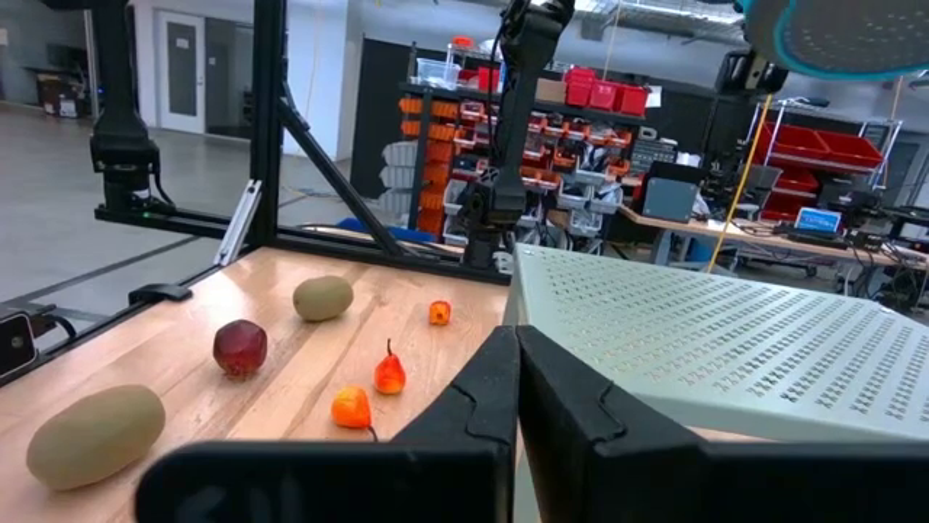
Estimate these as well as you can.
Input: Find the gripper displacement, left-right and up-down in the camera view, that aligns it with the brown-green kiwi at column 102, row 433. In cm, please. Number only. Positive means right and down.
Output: (-23.2, 14.0)
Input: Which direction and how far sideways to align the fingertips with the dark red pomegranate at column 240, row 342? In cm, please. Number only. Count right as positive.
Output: -20.9
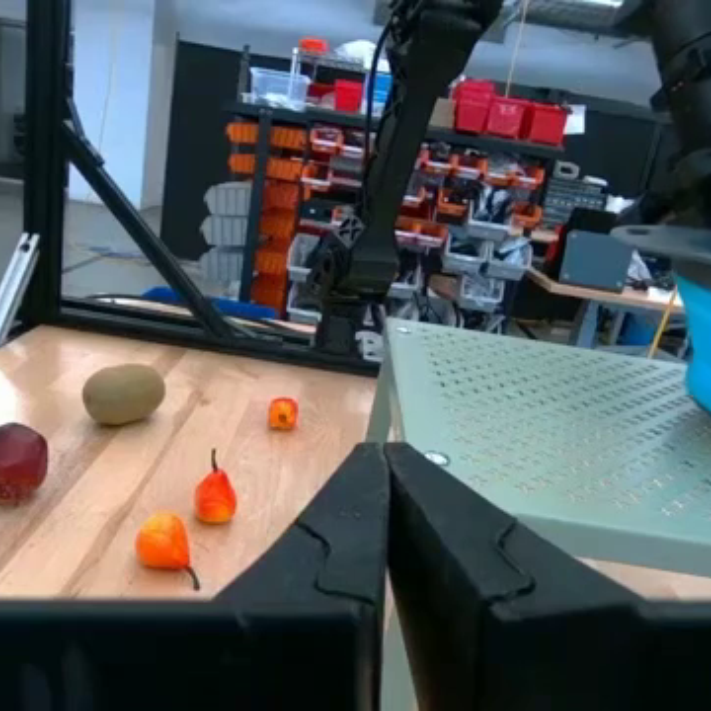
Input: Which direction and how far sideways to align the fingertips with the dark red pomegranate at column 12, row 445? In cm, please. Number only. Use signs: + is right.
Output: -20.7
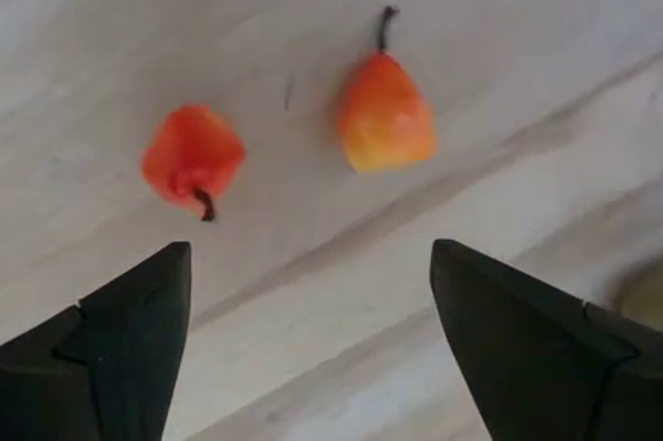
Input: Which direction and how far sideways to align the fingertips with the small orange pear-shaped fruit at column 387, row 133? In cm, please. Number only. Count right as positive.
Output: 2.6
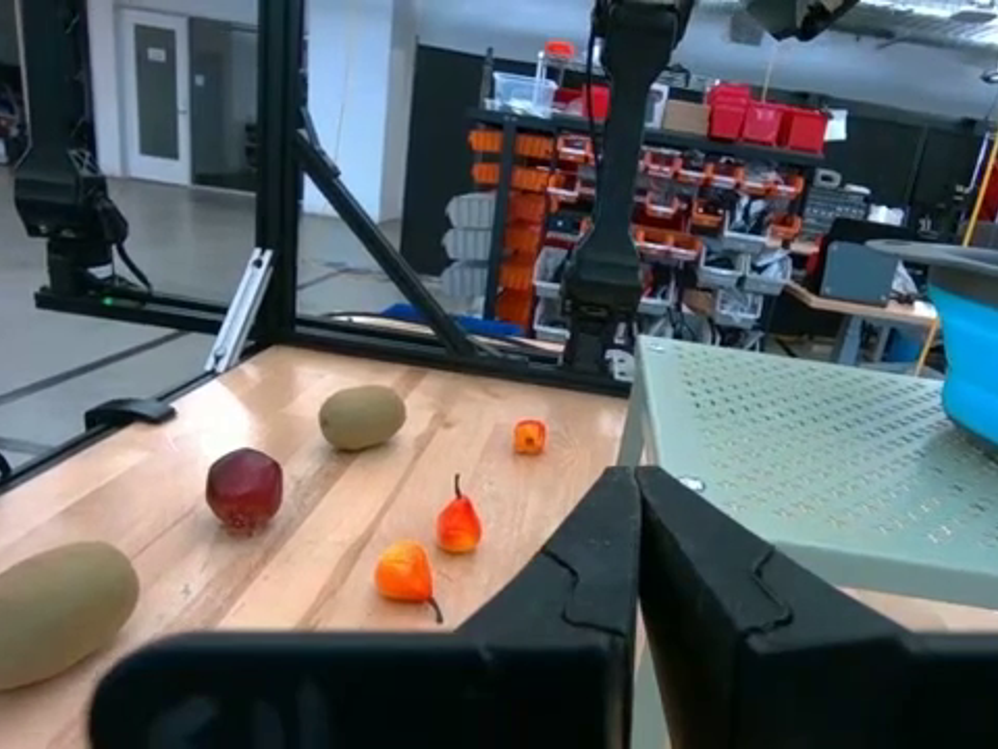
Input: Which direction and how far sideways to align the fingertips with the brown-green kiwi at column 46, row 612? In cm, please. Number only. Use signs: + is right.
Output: -23.1
